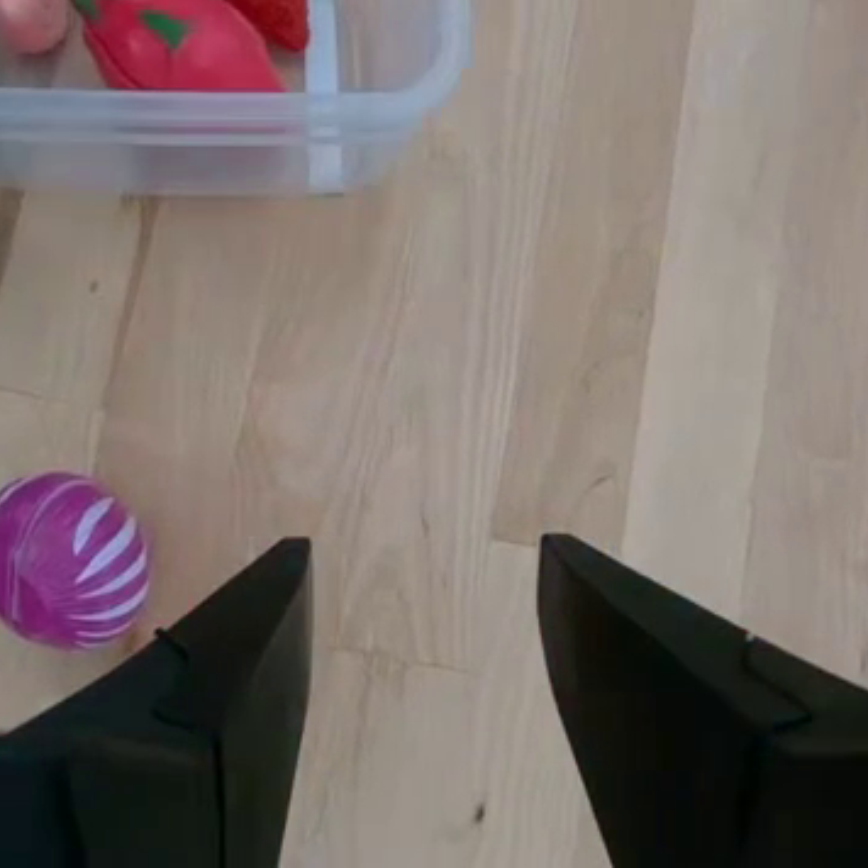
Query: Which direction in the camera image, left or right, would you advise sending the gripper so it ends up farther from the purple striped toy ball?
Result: Right
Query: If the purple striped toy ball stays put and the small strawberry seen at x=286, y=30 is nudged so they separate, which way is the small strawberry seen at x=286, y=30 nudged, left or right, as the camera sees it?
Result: Right
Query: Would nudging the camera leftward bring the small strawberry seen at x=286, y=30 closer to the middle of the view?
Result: Yes
